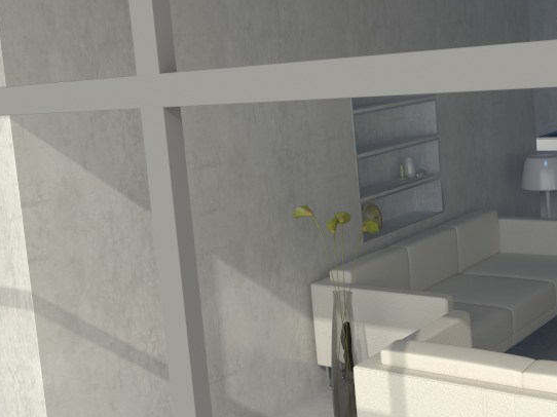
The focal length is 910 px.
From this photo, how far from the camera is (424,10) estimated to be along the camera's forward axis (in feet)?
18.5

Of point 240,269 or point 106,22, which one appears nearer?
point 106,22

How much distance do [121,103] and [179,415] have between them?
1.61 feet

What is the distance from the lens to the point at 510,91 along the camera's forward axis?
21.7 ft

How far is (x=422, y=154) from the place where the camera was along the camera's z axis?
590 centimetres

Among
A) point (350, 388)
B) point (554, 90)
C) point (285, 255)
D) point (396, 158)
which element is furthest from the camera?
point (554, 90)

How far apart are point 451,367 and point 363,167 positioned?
94.9 inches

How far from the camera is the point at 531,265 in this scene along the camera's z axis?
555 cm

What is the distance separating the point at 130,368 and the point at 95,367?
0.19 m

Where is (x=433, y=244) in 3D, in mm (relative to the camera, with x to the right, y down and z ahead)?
(901, 211, 5326)

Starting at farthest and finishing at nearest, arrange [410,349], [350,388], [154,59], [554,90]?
[554,90] > [350,388] > [410,349] > [154,59]

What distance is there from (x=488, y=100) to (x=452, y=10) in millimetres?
764

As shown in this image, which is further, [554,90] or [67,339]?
[554,90]

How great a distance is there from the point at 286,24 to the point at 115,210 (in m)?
1.44

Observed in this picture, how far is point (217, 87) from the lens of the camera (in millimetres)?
1255

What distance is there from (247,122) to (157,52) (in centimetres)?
308

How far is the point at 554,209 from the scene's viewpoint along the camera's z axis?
362 inches

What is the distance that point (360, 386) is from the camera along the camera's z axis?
348cm

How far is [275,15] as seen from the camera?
453 cm

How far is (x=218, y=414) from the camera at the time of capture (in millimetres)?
4312

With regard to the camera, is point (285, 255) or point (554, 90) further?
point (554, 90)

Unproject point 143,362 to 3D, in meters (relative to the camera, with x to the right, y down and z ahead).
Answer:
(-0.58, 0.65, 3.94)

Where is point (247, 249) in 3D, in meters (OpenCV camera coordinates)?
(-0.15, 0.19, 4.43)
